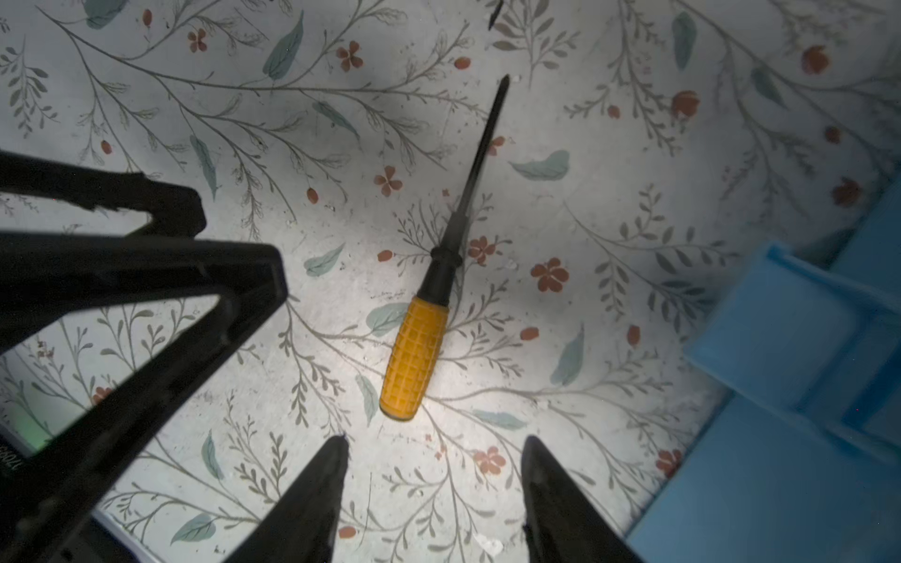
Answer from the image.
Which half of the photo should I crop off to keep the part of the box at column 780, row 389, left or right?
Left
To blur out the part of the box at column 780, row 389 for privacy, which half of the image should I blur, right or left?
Right
